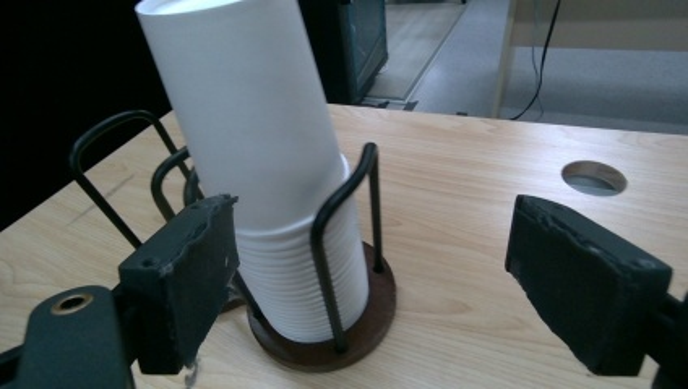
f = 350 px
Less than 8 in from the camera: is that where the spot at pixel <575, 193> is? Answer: Nope.
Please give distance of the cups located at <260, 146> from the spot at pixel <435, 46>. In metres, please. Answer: ~2.392 m
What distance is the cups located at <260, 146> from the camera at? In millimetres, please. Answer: Maybe 135 mm.
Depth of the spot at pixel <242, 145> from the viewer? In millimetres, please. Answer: Depth: 134 mm.
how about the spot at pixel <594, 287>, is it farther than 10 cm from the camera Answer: Nope.
